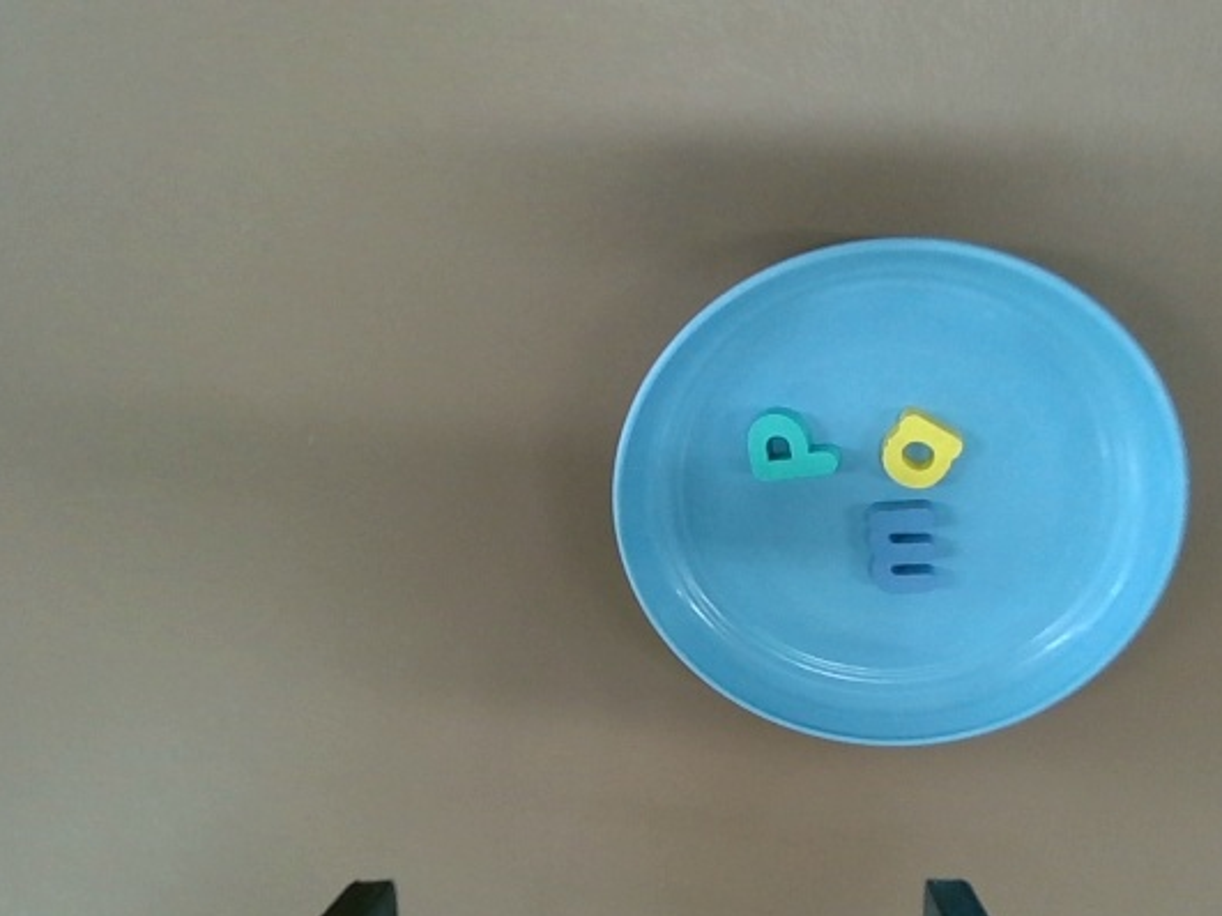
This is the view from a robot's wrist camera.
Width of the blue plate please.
roughly 195 millimeters
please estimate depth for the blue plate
roughly 332 millimeters
